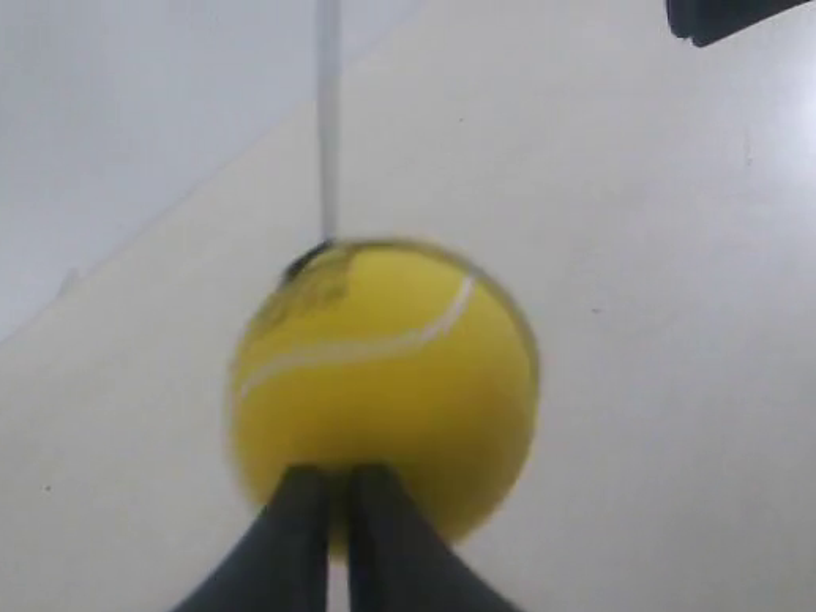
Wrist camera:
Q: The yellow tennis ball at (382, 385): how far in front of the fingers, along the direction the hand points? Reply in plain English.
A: The forward distance from the fingertips along the tool axis to the yellow tennis ball at (382, 385) is 1.0 in.
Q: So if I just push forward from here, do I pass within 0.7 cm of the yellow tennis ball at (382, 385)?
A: no
